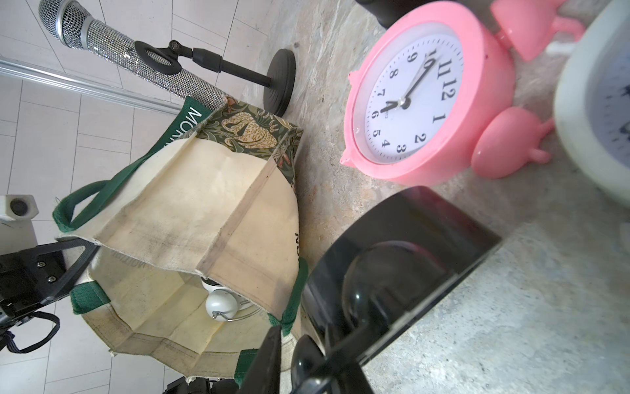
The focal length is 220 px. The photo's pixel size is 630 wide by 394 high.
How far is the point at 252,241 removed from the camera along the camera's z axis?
21.3 cm

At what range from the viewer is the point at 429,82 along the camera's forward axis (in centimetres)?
13.8

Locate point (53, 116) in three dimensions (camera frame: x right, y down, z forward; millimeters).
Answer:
(-739, -249, 644)

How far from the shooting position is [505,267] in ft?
0.41

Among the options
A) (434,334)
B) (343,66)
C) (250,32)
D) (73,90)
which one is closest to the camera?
(434,334)

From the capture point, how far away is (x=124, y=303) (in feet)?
1.06

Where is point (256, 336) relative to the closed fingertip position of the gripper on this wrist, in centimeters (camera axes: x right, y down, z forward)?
(-7.2, 12.1, 22.0)

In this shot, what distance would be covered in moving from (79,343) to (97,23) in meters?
0.74

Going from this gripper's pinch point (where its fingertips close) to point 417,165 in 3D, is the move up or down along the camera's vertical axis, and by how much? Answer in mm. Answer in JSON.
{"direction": "up", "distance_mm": 74}

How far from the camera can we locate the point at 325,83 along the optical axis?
288 millimetres

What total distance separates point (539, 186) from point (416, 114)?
0.07 m

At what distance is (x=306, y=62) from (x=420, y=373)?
0.37 m

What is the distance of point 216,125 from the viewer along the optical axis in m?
0.29

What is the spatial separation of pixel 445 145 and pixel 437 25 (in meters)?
0.07

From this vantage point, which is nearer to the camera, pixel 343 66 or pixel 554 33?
pixel 554 33

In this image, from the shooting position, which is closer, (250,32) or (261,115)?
(261,115)

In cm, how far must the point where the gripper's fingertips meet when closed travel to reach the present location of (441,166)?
12.0

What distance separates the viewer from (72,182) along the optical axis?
0.65 metres

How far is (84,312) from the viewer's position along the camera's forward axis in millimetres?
288

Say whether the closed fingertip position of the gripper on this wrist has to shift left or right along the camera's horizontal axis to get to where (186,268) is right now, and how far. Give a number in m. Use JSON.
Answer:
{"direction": "left", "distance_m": 0.100}

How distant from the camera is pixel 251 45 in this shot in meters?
0.57

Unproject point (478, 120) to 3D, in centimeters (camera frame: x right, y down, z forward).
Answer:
(9.3, -4.3, 11.8)

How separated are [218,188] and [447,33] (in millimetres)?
221

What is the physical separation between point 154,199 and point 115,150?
0.69 meters

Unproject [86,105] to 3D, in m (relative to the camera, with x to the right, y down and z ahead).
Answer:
(-0.679, -0.295, 0.681)

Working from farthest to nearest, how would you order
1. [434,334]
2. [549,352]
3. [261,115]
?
[261,115]
[434,334]
[549,352]
